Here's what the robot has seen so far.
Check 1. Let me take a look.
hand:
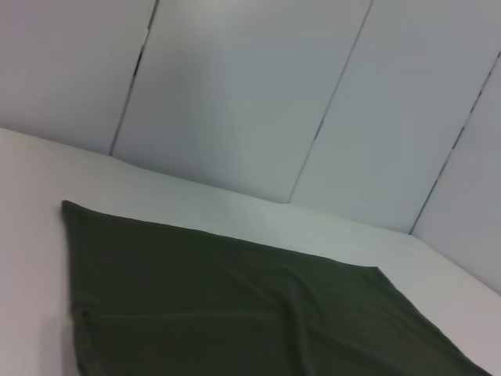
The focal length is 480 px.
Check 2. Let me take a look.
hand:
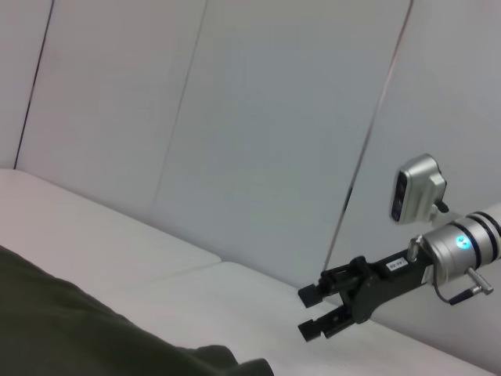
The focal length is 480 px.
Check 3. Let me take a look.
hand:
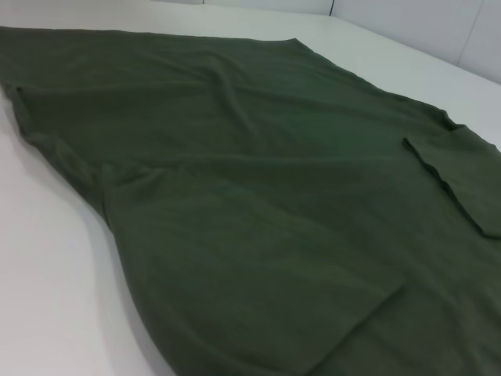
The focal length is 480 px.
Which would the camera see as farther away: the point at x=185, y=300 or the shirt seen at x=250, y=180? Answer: shirt seen at x=250, y=180
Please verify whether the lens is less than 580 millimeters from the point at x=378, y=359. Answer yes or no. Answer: Yes
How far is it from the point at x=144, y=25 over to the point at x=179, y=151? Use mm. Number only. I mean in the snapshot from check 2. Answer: 277
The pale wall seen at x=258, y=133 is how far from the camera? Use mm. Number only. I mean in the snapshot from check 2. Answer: 923
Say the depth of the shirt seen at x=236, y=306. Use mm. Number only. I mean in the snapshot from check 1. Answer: 530
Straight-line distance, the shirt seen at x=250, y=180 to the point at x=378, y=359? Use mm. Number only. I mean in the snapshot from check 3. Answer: 179
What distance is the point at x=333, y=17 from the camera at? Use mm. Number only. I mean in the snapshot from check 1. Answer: 944
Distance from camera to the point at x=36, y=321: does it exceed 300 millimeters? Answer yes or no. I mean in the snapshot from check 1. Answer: Yes
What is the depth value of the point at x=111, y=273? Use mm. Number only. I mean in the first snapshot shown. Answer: 497
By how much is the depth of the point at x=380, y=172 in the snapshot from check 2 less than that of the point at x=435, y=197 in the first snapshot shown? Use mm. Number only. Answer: 376
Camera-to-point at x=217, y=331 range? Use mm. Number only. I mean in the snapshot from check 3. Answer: 248
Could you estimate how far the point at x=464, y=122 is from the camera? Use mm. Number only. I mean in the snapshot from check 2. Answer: 776
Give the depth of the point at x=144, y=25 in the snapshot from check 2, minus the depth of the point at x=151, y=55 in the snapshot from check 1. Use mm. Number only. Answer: 159
